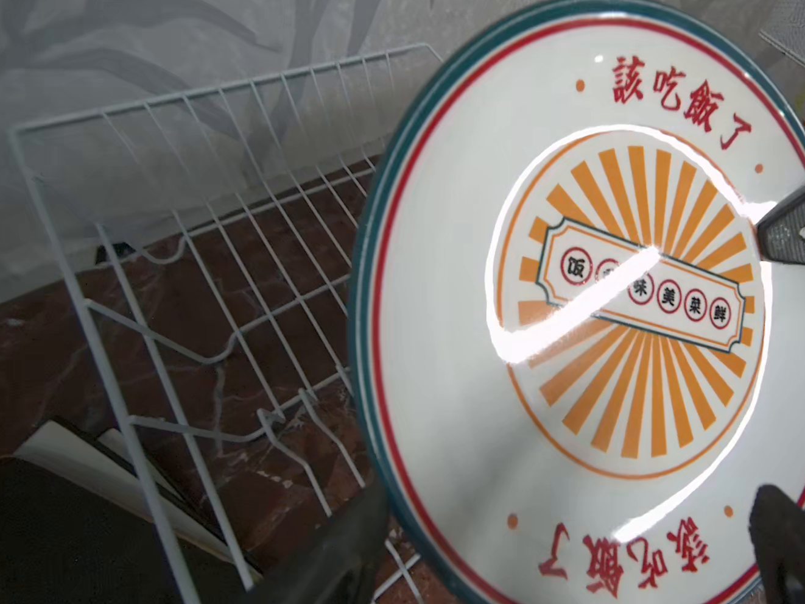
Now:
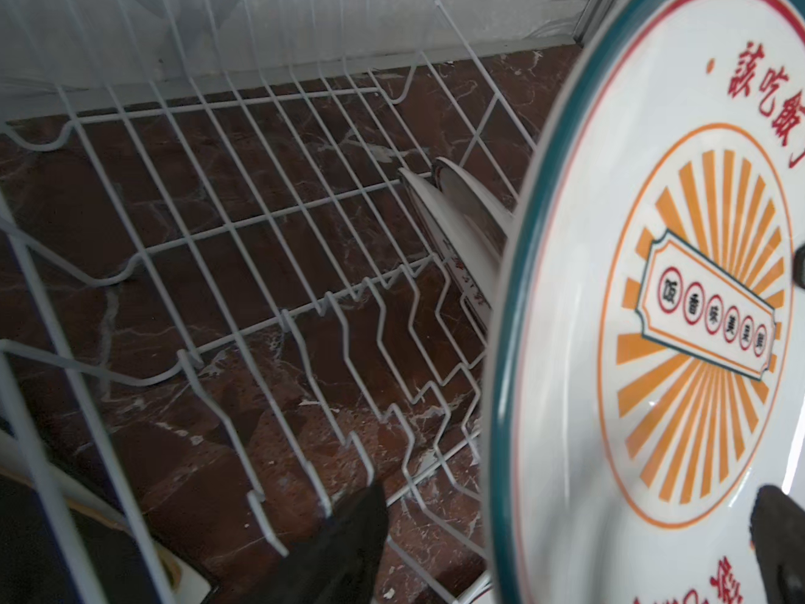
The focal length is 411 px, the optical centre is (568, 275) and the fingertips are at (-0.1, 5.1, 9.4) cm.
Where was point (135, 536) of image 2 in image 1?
[235, 563]
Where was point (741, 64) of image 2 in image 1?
[619, 76]
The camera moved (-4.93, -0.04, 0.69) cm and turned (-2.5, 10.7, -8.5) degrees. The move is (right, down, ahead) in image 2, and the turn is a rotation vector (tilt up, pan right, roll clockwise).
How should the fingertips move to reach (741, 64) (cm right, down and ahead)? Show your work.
Same point in image 1: (619, 76)
Lens distortion: small
Corrected for the turn = (619, 76) rotated by (2.5, -10.7, 8.5) degrees = (573, 60)
Disparity in x = 573 - 741 = -168 px
Pixels from centre = 573 - 568 = 5 px
Depth = (focal length * move right - pixels from centre * move ahead) / disparity = (411 * (-4.93) - 5 * 0.69) / (-168) = (-2026.23 - 3.45) / (-168) = -2029.68 / (-168) = 12.1 cm
Right of the camera: about 5.1 cm
Down from the camera: about -5.8 cm
From the fingertips = (right, down, depth) - fingertips = (5.1, -5.8, 12.1) - (-0.1, 5.1, 9.4) = (5.2, -10.9, 2.7) cm
Would closing now pinch that exact spot? no
